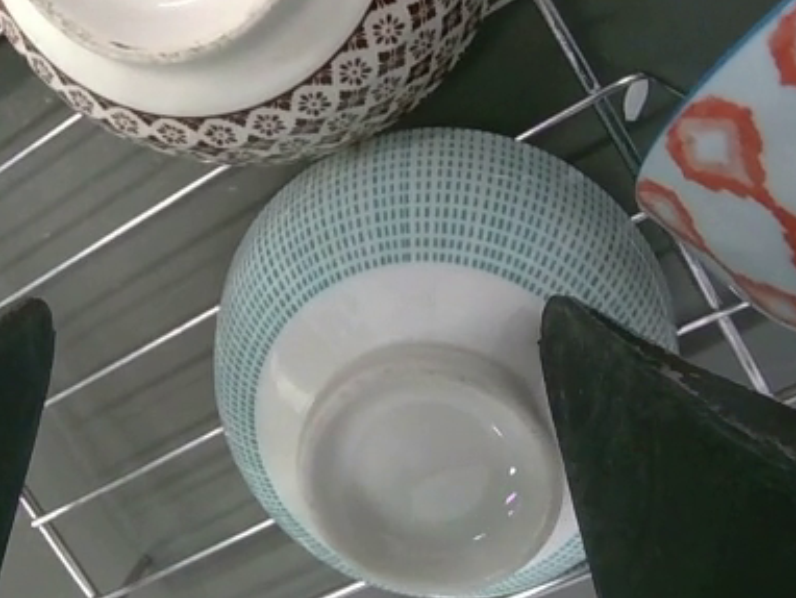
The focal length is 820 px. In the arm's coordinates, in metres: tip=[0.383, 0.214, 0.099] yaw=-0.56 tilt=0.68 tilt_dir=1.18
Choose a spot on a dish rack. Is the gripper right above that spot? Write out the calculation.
Dish rack: pixel (617, 98)
Going straight down, the gripper lands at: (303, 300)
Error right in the picture: about 0.071 m
Error up in the picture: about 0.037 m
Picture right, in the arm's axes = (cos(yaw), sin(yaw)) = (cos(-0.56), sin(-0.56)) = (0.847, -0.531)
Picture up, in the arm's axes = (-sin(yaw), cos(yaw)) = (0.531, 0.847)
Move = error right * picture right + error up * picture up = 0.071 * (0.847, -0.531) + 0.037 * (0.531, 0.847) = (0.080, -0.006) m
New position = tip + move = (0.383, 0.214) + (0.080, -0.006) = (0.463, 0.208) m
Distance to move = sqrt(0.080^2 + (-0.006)^2) = 0.080 m
Lined up (within 0.02 m)? 0.080 >= 0.02, so no
